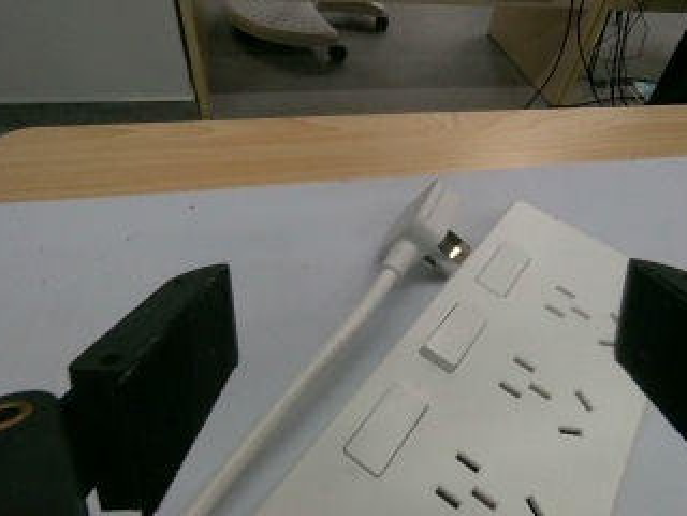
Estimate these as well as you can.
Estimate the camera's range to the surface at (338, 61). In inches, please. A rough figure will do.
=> 66 in.
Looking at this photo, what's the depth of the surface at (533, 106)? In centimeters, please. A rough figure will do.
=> 159 cm.
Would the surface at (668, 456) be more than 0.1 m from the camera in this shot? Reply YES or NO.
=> YES.
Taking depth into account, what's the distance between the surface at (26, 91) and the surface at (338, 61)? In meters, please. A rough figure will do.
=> 0.95 m.
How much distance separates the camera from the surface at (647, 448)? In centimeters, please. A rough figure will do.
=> 17 cm.
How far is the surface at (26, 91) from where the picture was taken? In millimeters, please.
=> 1253 mm.
